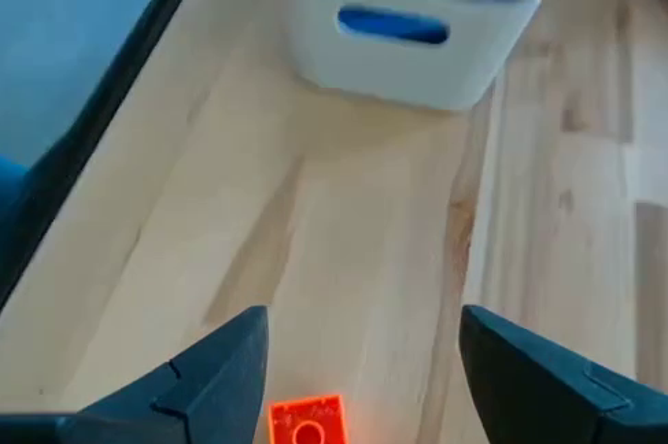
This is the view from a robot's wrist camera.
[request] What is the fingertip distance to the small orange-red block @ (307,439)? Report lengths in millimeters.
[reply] approx 97 mm
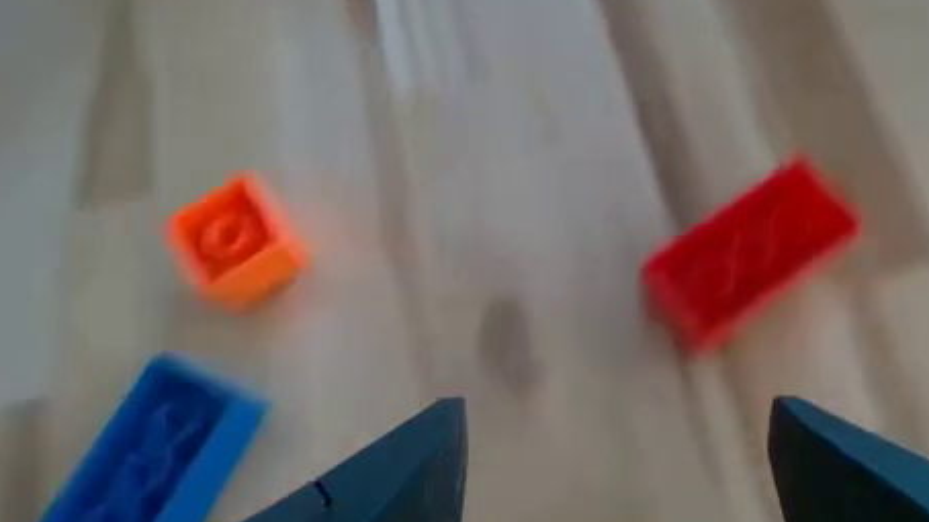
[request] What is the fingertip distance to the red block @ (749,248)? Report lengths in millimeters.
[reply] approx 113 mm
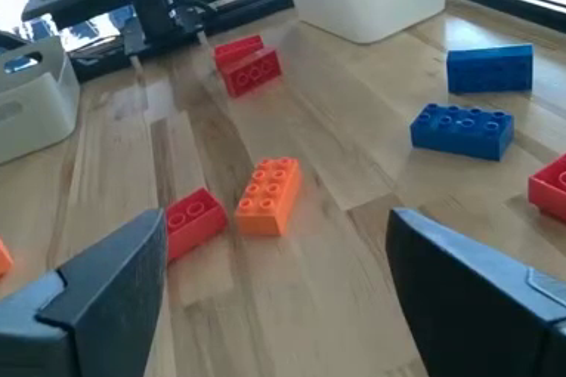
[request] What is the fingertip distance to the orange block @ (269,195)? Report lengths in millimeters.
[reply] approx 239 mm
